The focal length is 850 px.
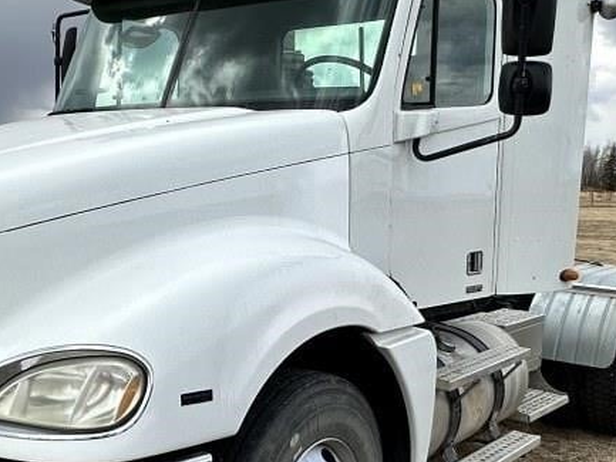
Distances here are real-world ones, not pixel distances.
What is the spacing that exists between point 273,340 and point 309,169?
2.77 ft

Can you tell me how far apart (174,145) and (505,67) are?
1677 mm

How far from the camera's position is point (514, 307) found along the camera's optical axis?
5.43 m

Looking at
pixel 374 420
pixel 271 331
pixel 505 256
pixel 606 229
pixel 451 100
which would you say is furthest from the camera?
pixel 606 229

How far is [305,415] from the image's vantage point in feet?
9.23

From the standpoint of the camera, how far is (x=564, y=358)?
18.9 feet

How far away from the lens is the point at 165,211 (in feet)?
9.09

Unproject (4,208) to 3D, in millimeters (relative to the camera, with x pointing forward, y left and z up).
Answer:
(2432, 895, 69)

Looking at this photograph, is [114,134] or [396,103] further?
[396,103]

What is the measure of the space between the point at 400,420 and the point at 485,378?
37.4 inches

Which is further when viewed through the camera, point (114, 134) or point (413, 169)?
point (413, 169)

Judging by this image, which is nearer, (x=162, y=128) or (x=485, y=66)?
(x=162, y=128)

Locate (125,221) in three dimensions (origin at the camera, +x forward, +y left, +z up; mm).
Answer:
(2663, 581, 32)

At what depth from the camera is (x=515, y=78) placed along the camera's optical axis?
3620mm

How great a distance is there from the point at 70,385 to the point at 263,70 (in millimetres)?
1853

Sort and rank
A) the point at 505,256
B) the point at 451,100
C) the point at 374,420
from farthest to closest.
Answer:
the point at 505,256
the point at 451,100
the point at 374,420

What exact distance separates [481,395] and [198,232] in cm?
198

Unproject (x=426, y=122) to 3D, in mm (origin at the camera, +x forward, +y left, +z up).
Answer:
(3776, -492, 458)

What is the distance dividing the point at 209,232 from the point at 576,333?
11.9 ft

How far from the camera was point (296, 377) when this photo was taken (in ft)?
9.48

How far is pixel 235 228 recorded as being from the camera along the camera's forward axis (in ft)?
9.58

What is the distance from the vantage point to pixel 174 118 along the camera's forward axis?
3.33 meters

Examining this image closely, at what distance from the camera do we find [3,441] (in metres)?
2.17
